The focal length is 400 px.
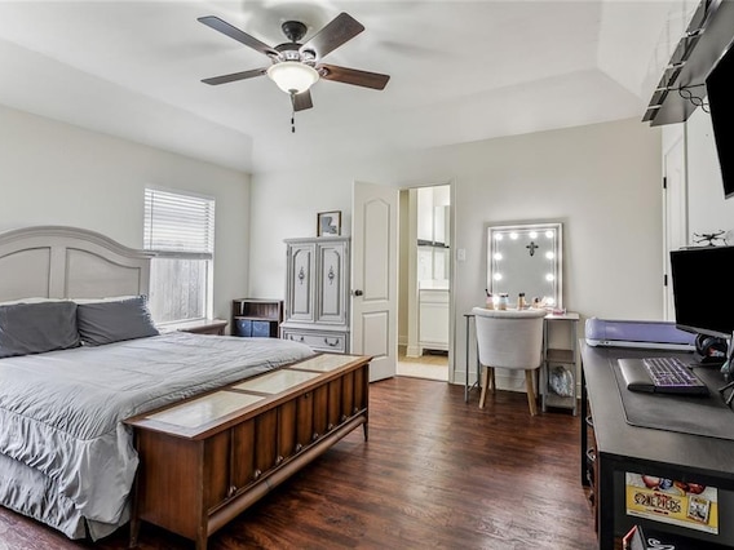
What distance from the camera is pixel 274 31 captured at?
288cm

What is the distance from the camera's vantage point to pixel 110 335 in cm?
327

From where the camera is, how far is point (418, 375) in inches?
194

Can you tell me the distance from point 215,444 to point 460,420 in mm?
2220

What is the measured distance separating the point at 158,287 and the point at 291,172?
2.25m

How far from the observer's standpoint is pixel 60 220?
3.71 m

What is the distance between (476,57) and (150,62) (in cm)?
266

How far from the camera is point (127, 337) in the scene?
338 cm

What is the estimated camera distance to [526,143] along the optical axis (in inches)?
165

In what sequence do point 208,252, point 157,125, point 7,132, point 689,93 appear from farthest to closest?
point 208,252 → point 157,125 → point 7,132 → point 689,93

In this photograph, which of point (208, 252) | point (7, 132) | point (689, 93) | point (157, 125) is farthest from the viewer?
point (208, 252)

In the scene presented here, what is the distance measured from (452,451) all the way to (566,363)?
1.51 metres

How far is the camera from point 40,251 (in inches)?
136

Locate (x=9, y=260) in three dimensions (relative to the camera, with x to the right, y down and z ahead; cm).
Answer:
(-282, -12, 326)

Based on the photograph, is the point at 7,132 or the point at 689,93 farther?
the point at 7,132

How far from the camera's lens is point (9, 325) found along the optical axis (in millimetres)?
2804

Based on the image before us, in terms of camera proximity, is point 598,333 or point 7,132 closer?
point 598,333

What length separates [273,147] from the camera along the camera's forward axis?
208 inches

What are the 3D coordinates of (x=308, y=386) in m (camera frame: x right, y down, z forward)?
(-0.34, 0.65, 2.35)

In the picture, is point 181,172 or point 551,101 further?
point 181,172

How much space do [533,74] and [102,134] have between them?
4111 mm

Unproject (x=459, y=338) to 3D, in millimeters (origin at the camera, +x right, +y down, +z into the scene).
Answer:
(1053, 725, 4502)

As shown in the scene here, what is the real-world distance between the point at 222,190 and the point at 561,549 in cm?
518
